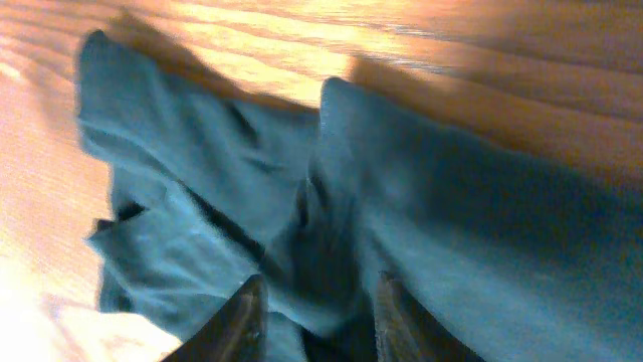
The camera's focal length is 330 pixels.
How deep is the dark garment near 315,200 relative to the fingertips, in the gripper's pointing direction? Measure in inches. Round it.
2
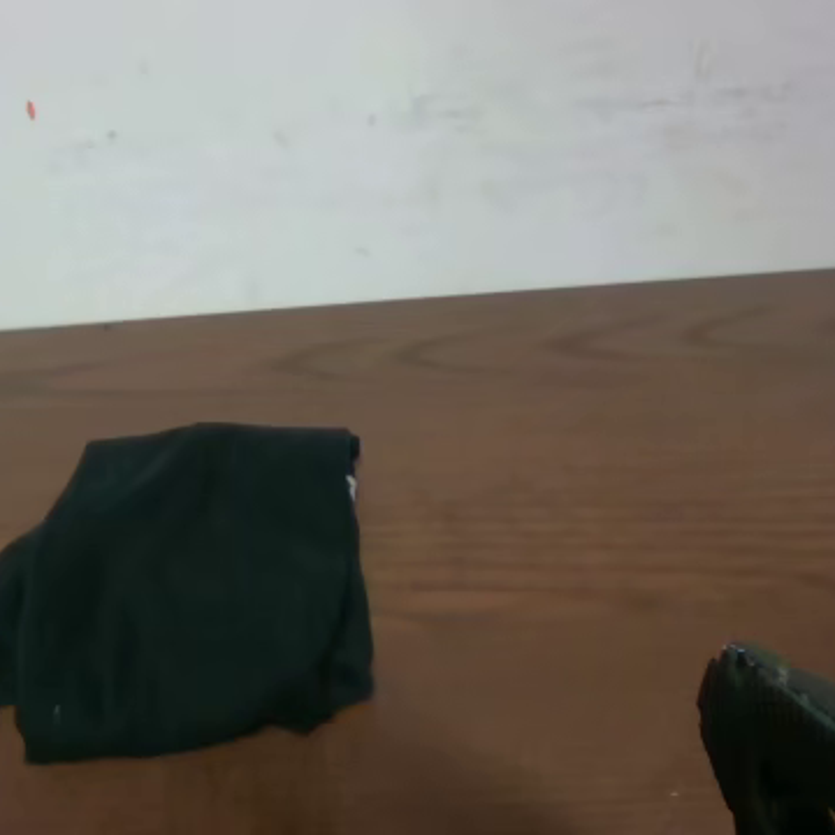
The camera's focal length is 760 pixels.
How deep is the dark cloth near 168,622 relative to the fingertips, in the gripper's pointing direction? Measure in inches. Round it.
7
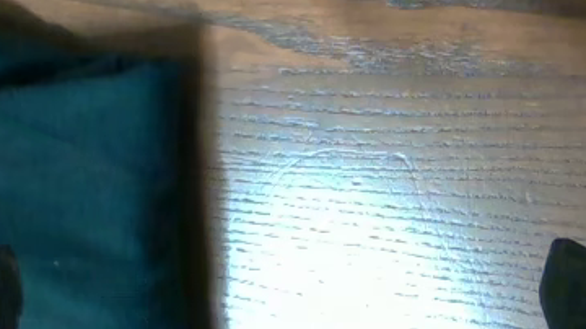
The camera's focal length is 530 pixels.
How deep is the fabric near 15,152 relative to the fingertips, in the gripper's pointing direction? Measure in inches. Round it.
4
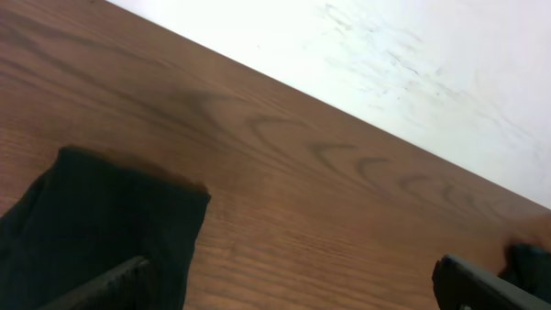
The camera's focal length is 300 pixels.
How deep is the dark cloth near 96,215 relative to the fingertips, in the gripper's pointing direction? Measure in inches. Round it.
6
